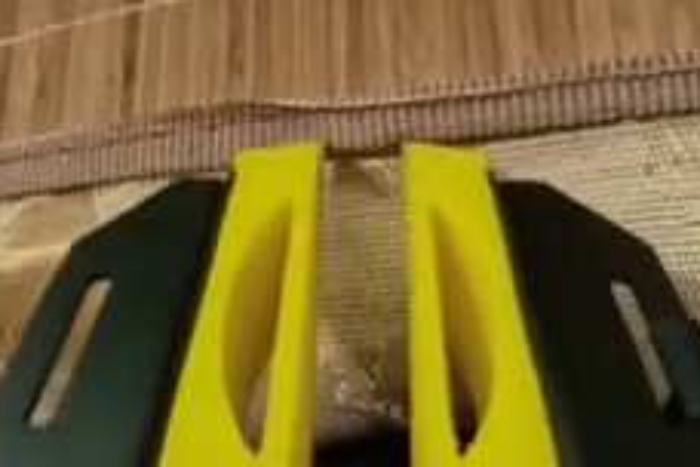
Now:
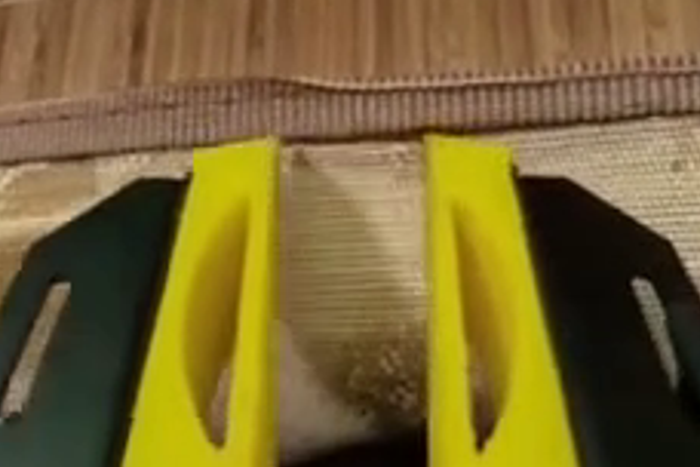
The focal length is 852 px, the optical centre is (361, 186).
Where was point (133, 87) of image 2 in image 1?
[125, 118]
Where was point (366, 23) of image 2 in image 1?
[338, 40]
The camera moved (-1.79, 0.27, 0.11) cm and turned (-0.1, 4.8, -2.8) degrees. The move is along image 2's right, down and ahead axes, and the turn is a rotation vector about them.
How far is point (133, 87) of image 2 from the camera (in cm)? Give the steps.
In image 1: (125, 118)
Lens distortion: small
Without the rotation = (125, 118) rotated by (0.1, -4.8, 2.8) degrees = (50, 101)
Disparity in x = 50 − 133 = -83 px
Pixels from centre = 50 − 361 = -311 px
Depth = (focal length × move right − pixels from centre × move ahead) ÷ disparity = (852 × (-1.79) − (-311) × 0.11) ÷ (-83) = (-1525.08 − (-34.21)) ÷ (-83) = -1490.87 ÷ (-83) = 18.0 cm
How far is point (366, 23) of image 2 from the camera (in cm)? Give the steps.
In image 1: (338, 40)
Lens distortion: small
Without the rotation = (338, 40) rotated by (0.1, -4.8, 2.8) degrees = (274, 35)
Disparity in x = 274 − 366 = -92 px
Pixels from centre = 274 − 361 = -87 px
Depth = (focal length × move right − pixels from centre × move ahead) ÷ disparity = (852 × (-1.79) − (-87) × 0.11) ÷ (-92) = (-1525.08 − (-9.57)) ÷ (-92) = -1515.51 ÷ (-92) = 16.5 cm
